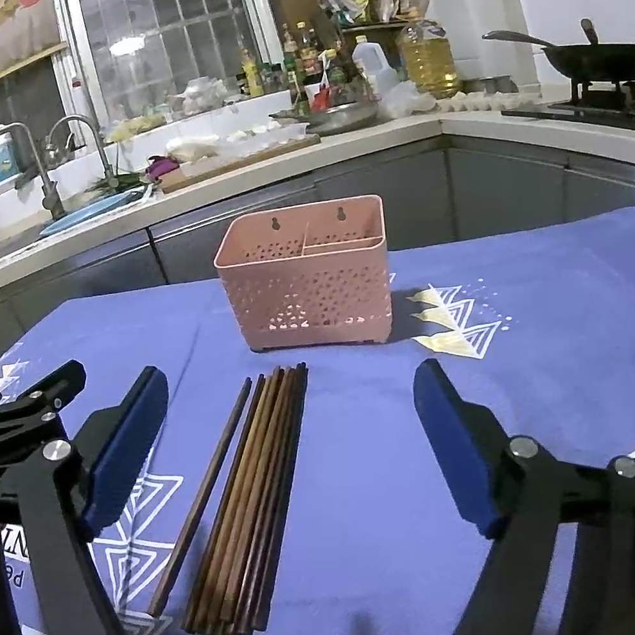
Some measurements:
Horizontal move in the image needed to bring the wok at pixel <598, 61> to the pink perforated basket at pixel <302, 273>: left.
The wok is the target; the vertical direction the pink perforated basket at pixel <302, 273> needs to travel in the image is up.
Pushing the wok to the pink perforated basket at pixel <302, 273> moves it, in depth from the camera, closer
